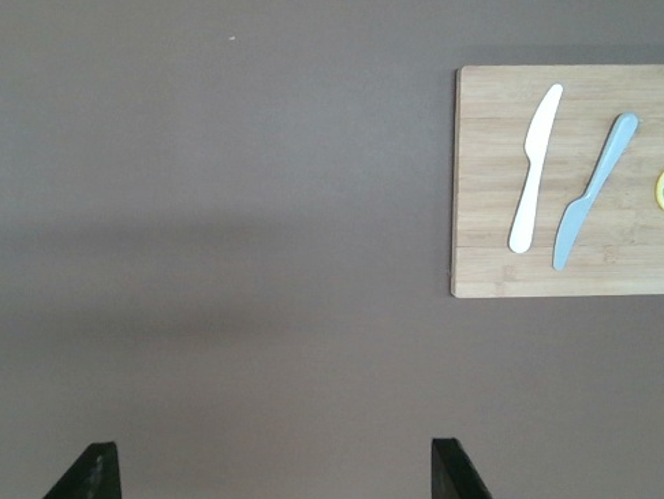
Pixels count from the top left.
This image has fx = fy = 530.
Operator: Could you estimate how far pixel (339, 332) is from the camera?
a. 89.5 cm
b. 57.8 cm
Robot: b
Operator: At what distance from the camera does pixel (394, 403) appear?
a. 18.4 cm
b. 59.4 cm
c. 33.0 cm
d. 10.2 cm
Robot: b
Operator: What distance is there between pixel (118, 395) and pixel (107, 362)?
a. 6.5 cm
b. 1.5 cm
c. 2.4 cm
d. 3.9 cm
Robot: d
